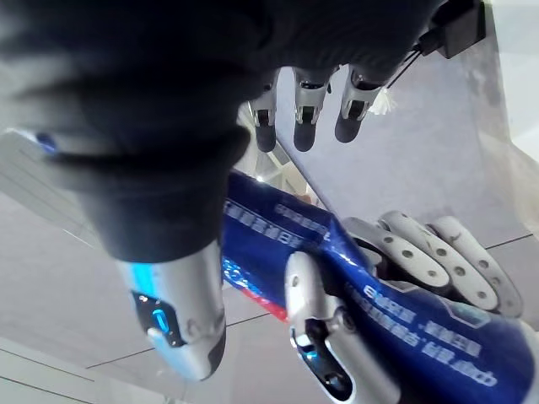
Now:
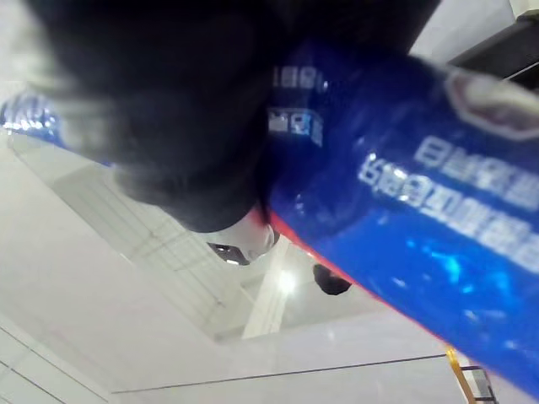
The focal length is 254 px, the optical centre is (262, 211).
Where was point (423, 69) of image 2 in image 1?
moved
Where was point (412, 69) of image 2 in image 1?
moved
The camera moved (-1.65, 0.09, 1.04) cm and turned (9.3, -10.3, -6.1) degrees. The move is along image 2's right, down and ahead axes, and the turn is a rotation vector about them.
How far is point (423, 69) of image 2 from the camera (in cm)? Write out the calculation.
Same point in image 1: it moved, so can't triangulate
Estimated depth: about 6.1 cm
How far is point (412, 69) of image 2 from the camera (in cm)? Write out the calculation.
Same point in image 1: it moved, so can't triangulate
Estimated depth: about 6.1 cm
